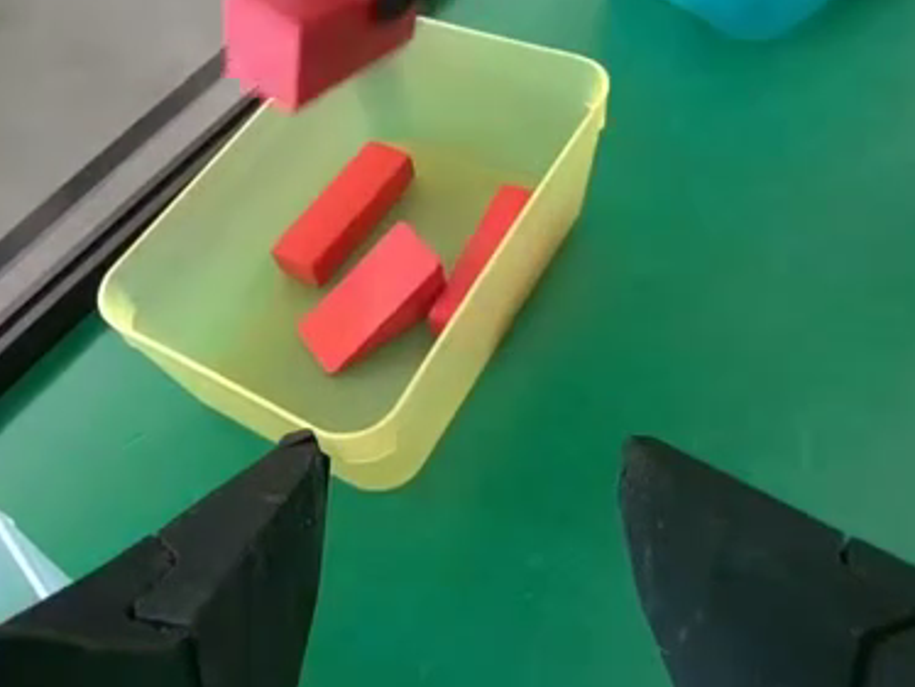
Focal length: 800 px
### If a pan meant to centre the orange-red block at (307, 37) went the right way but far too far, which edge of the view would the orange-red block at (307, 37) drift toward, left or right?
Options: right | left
right

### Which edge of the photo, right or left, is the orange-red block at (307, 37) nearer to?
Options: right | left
left

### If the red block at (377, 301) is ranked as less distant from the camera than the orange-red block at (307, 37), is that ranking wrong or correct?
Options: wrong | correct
wrong

